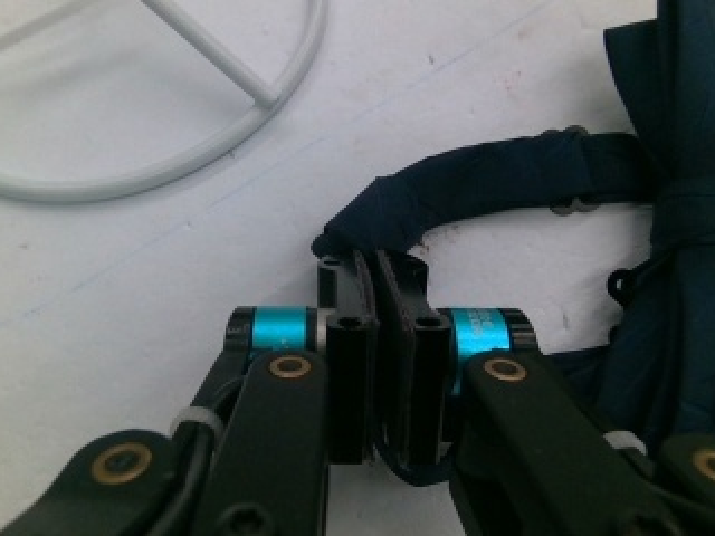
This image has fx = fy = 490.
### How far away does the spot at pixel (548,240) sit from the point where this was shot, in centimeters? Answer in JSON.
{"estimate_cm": 12.5}

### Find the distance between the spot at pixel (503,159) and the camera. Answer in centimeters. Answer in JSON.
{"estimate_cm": 12.0}

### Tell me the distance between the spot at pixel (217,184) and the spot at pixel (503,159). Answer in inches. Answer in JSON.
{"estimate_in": 2.9}

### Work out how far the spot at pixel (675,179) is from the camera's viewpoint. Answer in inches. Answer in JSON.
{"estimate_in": 4.5}

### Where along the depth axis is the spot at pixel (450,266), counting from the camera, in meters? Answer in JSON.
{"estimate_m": 0.122}

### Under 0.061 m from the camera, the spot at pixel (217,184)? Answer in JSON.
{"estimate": false}

